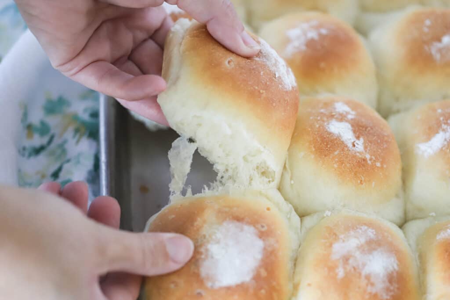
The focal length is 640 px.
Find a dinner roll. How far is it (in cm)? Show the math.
Pixel: (229, 105)
Endpoints: (174, 25), (279, 178)
Size in the image = sqrt((279 - 174)^2 + (178 - 25)^2) = 186 px
True size ≈ 7.2 cm
Distance from the camera = focal length * true size / size in the image = 640 * 7.2 / 186 = 24.8 cm
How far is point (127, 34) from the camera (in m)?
0.29
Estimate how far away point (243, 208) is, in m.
0.24
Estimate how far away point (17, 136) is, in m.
0.31
